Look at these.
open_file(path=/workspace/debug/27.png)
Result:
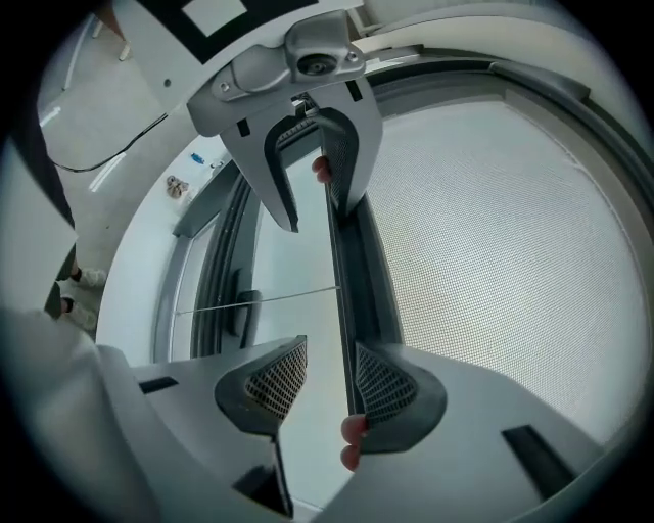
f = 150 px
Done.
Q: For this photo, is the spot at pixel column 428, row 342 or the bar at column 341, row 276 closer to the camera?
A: The bar at column 341, row 276.
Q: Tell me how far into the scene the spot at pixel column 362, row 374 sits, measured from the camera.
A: 91mm.
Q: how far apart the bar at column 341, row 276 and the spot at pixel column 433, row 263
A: 142mm.
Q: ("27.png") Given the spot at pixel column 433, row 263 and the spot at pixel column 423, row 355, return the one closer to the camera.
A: The spot at pixel column 423, row 355.
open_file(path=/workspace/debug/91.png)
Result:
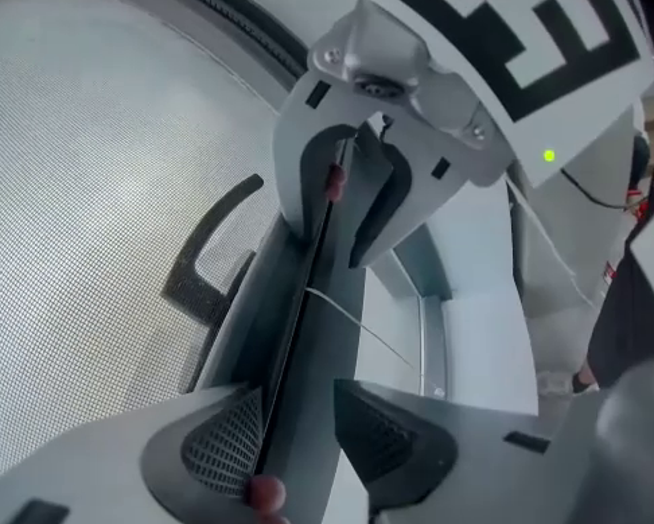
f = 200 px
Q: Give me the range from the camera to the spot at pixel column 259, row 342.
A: 93mm.
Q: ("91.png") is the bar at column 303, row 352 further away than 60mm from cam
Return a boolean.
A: True
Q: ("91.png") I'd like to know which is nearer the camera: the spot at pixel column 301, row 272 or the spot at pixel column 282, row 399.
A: The spot at pixel column 282, row 399.
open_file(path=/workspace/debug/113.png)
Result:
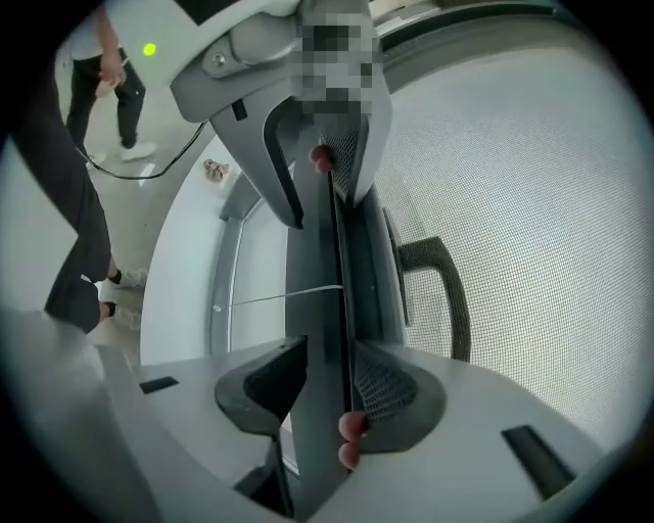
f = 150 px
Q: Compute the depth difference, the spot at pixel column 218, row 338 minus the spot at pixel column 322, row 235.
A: 379mm.
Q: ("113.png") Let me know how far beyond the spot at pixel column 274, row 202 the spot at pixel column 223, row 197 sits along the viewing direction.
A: 557mm.
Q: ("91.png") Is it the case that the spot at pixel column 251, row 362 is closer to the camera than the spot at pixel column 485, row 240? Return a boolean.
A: True
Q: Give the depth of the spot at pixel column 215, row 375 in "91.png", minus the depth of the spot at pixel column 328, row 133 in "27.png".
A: -41mm.
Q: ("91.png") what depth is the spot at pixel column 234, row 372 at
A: 81mm.
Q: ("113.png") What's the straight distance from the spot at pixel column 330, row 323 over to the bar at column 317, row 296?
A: 24mm.
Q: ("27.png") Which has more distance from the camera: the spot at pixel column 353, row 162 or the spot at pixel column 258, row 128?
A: The spot at pixel column 353, row 162.
